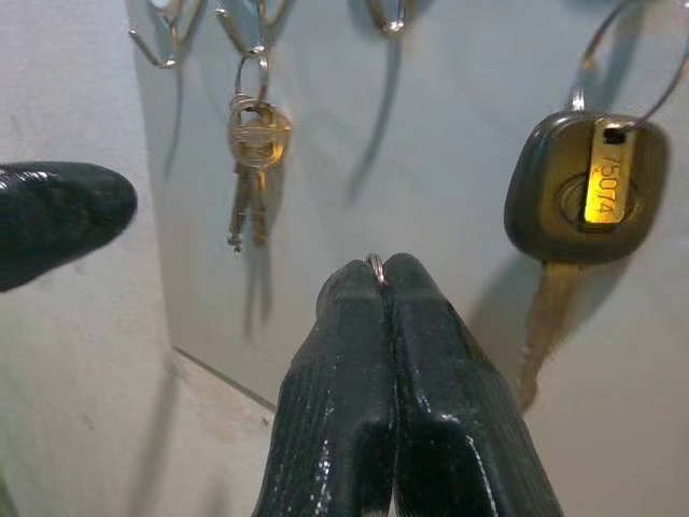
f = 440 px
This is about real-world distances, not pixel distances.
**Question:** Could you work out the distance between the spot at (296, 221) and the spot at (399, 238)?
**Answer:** 4.7 cm.

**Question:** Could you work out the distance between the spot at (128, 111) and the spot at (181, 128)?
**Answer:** 5.9 cm.

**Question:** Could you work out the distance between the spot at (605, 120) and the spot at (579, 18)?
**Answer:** 2.4 cm.

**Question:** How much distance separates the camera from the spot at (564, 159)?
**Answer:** 9.7 cm.

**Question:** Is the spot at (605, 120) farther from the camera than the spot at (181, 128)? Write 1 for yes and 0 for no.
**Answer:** 0

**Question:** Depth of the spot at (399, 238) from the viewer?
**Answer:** 14.3 cm.

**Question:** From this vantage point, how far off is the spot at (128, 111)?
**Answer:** 24.7 cm.

